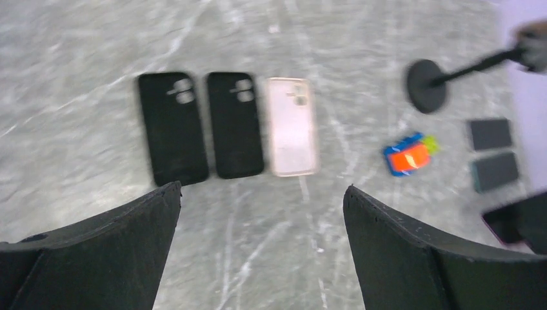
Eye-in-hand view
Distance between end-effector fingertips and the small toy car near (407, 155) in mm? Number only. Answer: 385
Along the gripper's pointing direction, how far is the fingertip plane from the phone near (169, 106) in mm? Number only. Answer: 204
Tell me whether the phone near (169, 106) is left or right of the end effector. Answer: left
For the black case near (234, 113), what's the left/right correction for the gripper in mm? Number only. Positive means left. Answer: 51
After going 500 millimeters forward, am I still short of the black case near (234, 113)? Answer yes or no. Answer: no
